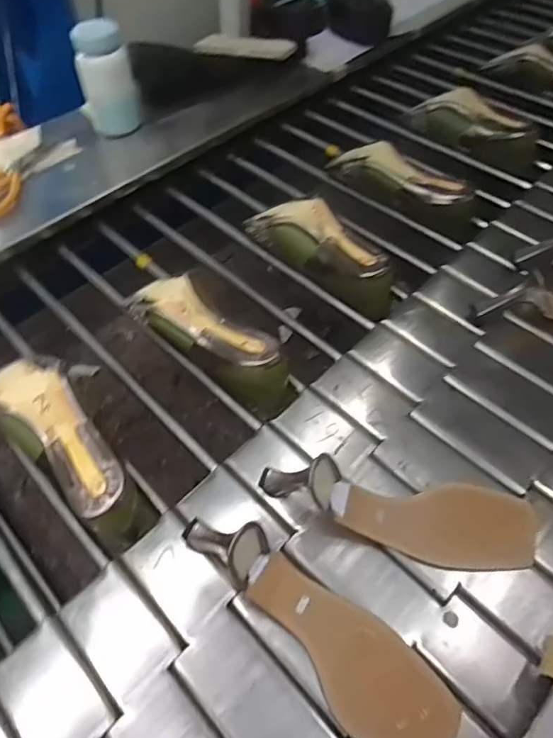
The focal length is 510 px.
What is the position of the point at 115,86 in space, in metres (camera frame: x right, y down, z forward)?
(-0.235, -0.412, 0.710)

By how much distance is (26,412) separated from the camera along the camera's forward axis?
1.505ft

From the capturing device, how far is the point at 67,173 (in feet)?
2.425

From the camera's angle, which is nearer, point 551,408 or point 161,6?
point 551,408

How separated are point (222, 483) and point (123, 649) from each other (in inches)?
6.10

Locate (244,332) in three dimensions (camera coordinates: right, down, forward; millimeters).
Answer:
(-34, -39, 528)

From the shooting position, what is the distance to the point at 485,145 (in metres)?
0.779

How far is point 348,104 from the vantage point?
900mm

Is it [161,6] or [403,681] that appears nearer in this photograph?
[403,681]

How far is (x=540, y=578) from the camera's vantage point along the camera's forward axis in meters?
0.446

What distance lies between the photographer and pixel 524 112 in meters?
0.878

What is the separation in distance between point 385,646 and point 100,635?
9.03 inches

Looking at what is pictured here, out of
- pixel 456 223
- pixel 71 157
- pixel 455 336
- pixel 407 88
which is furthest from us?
pixel 407 88

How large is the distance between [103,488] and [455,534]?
0.311 metres

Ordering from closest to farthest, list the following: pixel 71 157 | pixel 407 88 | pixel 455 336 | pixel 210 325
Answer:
pixel 210 325
pixel 455 336
pixel 71 157
pixel 407 88

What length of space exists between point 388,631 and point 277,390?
0.777 ft

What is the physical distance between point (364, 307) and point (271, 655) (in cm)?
37.7

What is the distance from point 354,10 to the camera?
1002mm

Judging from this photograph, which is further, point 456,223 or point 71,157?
point 71,157

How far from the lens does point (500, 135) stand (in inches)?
29.75

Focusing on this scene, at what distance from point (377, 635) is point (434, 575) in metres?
0.072

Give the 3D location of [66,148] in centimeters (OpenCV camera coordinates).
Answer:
(-32.1, -33.8, 74.7)

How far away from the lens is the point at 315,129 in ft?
2.883
